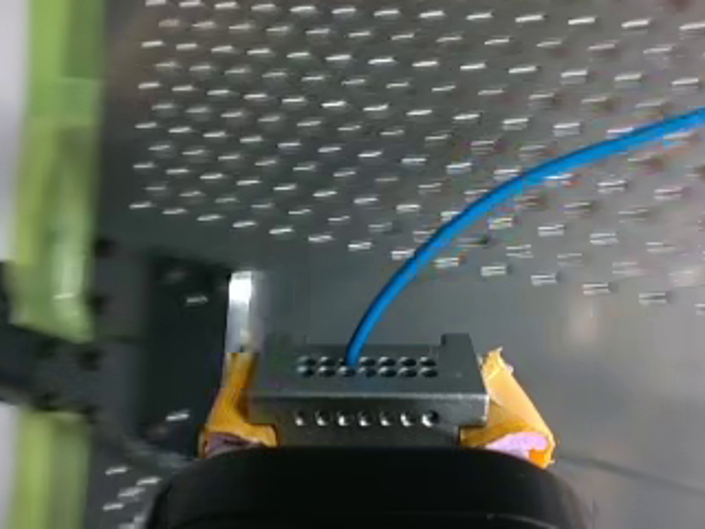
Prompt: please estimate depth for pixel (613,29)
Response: Approximately 0.256 m.

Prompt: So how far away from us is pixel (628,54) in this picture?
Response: Approximately 0.254 m.

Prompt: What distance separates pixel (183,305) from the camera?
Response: Approximately 0.326 m.

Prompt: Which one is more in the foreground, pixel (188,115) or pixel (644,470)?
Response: Pixel (644,470).

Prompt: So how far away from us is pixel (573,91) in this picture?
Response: Approximately 0.261 m.

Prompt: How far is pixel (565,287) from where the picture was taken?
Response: Approximately 0.264 m.

